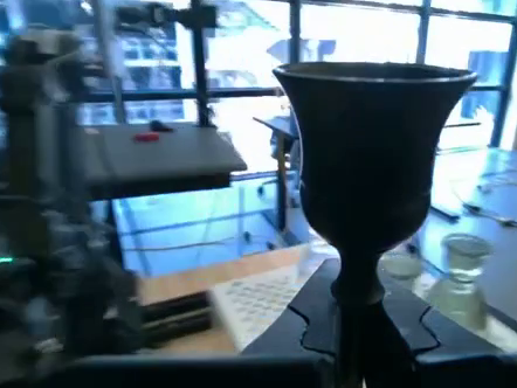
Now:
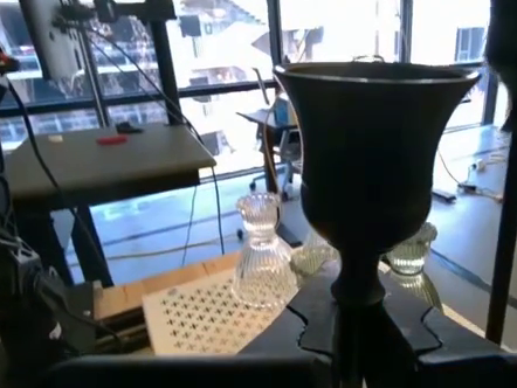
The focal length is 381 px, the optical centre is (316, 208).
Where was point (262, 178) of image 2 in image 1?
[272, 183]
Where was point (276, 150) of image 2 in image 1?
[287, 156]
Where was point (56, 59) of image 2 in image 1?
[112, 58]
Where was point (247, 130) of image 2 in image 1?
[259, 135]
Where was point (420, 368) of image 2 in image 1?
on the gripper
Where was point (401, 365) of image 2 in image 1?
on the gripper
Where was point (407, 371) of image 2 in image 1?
on the gripper
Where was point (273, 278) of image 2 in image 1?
hidden
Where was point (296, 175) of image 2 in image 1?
hidden
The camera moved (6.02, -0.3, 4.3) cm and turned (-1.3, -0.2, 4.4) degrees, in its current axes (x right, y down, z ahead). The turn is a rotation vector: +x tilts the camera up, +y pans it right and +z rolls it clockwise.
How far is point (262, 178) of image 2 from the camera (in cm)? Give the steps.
Same point in image 1: (272, 183)
Lens distortion: small
With the camera's turn undone = (272, 183) rotated by (1.3, 0.2, -4.4) degrees = (271, 178)
Shift in x = 271 - 262 = 9 px, too small to triangulate
Depth by eye: about 363.4 cm
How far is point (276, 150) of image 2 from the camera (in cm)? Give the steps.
Same point in image 1: (287, 156)
Lens distortion: small
With the camera's turn undone = (287, 156) rotated by (1.3, 0.2, -4.4) degrees = (284, 150)
Shift in x = 284 - 276 = 8 px, too small to triangulate
Depth by eye: about 316.4 cm
